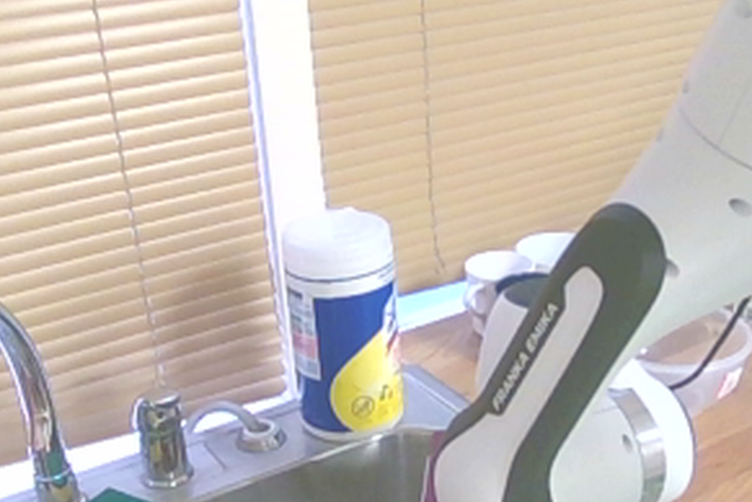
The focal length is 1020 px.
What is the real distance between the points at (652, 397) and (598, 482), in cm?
8.1
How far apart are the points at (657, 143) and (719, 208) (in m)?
0.056
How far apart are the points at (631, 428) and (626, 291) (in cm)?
15.4
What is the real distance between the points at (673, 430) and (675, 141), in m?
0.219
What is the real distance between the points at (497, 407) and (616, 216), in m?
0.141
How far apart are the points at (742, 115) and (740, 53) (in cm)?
2.9
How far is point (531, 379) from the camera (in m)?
0.586
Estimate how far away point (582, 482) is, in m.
0.619
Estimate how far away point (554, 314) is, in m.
0.569
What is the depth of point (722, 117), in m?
0.501
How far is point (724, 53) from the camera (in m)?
0.498
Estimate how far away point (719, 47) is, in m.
0.502
